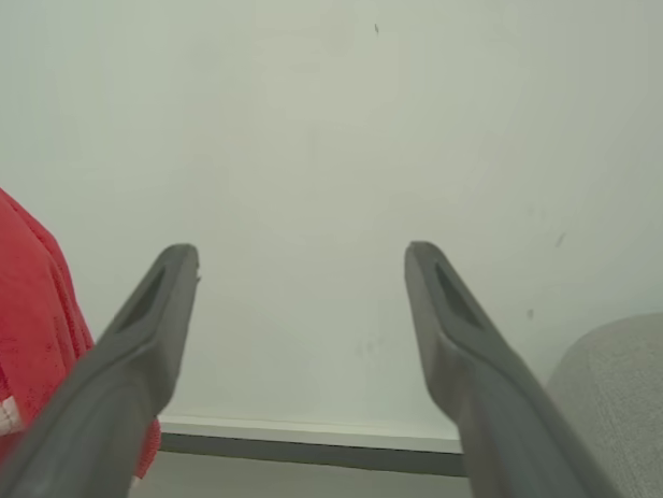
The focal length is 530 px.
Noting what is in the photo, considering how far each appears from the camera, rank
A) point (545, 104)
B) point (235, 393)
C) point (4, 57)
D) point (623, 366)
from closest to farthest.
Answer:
point (623, 366) < point (545, 104) < point (4, 57) < point (235, 393)

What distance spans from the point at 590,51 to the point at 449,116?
0.470ft

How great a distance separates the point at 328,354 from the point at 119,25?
1.557 feet

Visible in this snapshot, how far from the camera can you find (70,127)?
64.4 centimetres

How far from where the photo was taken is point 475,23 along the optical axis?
1.628 ft

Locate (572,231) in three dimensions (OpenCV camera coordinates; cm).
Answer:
(25.3, -1.8, 55.7)

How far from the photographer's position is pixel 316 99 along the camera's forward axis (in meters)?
0.561

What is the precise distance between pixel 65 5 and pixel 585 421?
0.670m

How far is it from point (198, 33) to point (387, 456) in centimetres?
58.6

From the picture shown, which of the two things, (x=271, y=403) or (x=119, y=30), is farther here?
(x=271, y=403)

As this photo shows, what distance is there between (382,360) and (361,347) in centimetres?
3.0

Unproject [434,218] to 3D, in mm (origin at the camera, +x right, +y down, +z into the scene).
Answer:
(114, -33, 586)

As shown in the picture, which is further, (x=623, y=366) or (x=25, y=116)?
(x=25, y=116)

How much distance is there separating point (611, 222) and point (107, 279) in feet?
2.076

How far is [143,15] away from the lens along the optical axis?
565mm

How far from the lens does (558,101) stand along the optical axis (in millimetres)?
510

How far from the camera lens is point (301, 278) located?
2.147ft

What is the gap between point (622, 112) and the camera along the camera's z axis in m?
0.501

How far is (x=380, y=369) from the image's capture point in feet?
2.229

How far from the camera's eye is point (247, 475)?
0.768m

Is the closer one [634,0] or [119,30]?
[634,0]

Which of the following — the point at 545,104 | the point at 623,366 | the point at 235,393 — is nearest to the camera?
the point at 623,366

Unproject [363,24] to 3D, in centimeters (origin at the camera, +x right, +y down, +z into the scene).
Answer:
(3.3, -22.9, 51.9)
